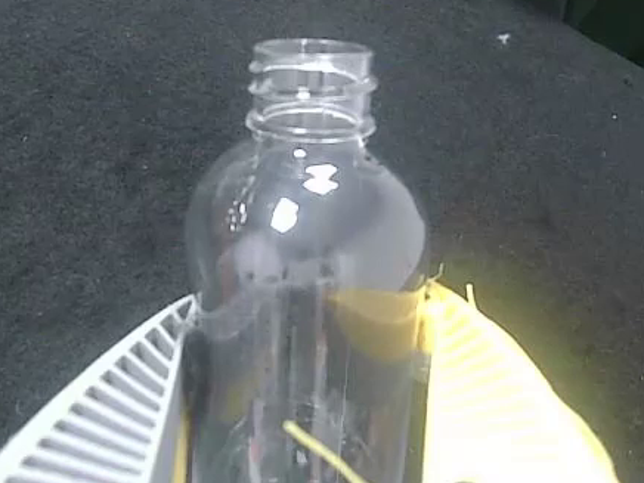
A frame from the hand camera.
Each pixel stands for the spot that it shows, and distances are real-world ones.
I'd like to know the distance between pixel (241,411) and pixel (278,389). Around 0.3 inches.
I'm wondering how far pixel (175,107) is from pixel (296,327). Close to 7.4 inches.
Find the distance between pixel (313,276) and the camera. Pixel (313,276) sits about 3.9 inches away.
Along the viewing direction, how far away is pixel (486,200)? It's roughly 11.3 inches from the lens.
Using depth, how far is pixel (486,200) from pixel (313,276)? Around 7.9 inches.
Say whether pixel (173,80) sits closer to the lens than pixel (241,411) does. nope
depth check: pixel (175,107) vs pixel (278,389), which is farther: That's pixel (175,107).
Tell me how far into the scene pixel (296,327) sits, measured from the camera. Roughly 4.0 inches.
